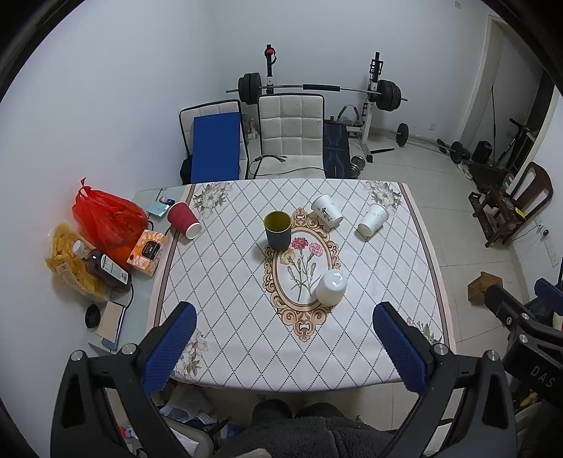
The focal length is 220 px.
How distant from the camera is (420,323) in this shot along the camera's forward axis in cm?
49.1

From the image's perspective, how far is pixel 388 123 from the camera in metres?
2.183

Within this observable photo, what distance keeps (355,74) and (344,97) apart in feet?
1.051

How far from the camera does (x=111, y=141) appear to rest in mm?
607

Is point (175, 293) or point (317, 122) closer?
point (175, 293)

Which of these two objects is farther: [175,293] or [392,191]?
[392,191]

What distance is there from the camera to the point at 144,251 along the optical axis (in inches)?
23.54

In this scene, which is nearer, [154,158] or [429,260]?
[429,260]

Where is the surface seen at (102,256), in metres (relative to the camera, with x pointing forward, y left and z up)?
(0.465, 0.530, -0.049)

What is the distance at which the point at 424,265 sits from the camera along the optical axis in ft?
1.928

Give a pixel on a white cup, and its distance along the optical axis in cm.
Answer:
(330, 287), 48.0 cm

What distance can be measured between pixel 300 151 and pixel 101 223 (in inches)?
48.80

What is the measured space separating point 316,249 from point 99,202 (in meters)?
0.723

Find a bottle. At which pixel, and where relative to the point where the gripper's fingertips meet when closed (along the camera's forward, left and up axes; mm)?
(104, 265), offset (336, 523, -42)

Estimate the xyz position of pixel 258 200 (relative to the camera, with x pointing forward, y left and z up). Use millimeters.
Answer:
(758, 88, 137)

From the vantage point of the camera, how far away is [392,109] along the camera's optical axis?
1623 mm

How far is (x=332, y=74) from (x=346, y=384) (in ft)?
8.076

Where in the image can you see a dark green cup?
(277, 230)

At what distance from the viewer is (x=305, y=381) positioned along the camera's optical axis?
1.441 ft

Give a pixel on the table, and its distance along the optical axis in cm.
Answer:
(225, 317), 53.9 cm

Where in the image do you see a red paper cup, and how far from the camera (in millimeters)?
[183, 221], 637 millimeters

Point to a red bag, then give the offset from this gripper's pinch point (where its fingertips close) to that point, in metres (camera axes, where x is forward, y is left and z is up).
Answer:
(105, 218), offset (0.397, 0.583, 0.102)

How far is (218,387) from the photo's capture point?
452 millimetres
